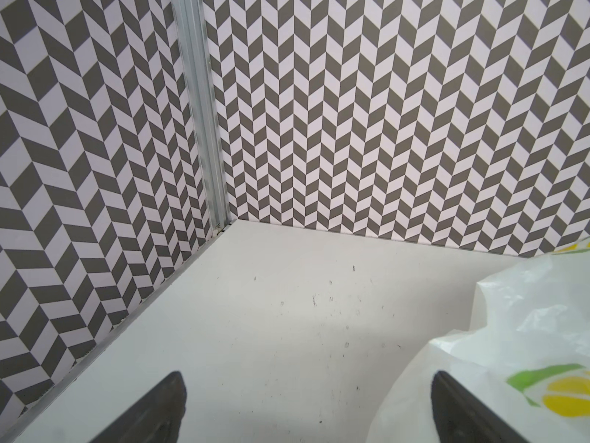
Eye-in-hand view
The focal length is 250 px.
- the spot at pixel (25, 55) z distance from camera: 21 cm
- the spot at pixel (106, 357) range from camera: 23 cm
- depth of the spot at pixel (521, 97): 36 cm
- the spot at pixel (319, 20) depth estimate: 37 cm
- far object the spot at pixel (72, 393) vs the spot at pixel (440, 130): the spot at pixel (440, 130)
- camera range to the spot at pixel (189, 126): 44 cm
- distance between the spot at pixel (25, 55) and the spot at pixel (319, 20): 34 cm
